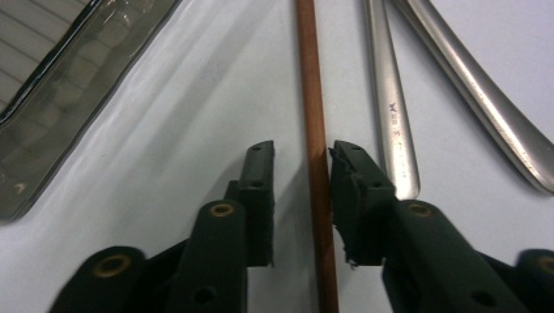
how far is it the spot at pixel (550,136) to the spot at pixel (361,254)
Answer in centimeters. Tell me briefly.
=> The distance is about 10.4 centimeters.
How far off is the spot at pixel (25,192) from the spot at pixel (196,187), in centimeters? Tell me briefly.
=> Roughly 5.9 centimeters.
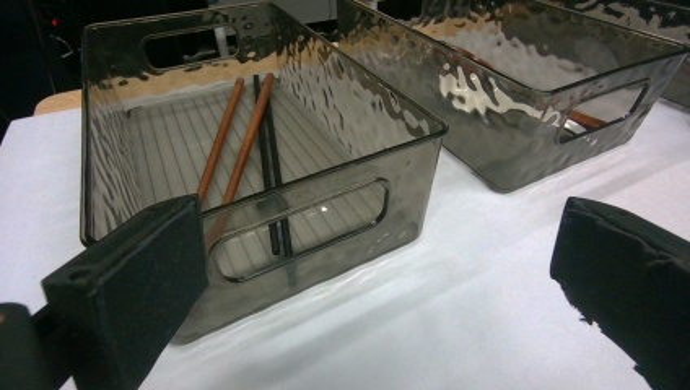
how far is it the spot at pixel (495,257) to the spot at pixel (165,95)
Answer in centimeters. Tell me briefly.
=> The distance is about 32.1 centimeters.
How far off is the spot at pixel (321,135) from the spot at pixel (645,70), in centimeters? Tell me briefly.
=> Roughly 22.8 centimeters.
